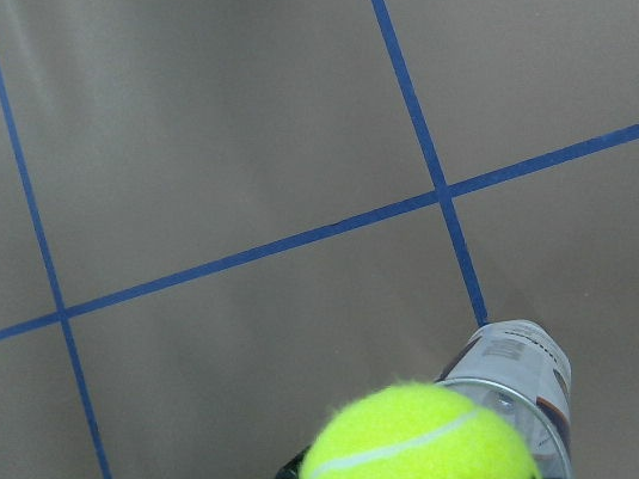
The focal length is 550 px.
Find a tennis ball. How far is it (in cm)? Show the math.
Position in the image: (412, 435)
Edges: (318, 435), (520, 435)
Apparent size = 520 - 318 = 202 px
Real size: about 5.6 cm
Depth = focal length * real size / apparent size = 550 * 5.6 / 202 = 15.2 cm
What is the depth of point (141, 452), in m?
0.528
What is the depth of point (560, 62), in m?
0.406
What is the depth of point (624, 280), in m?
0.398
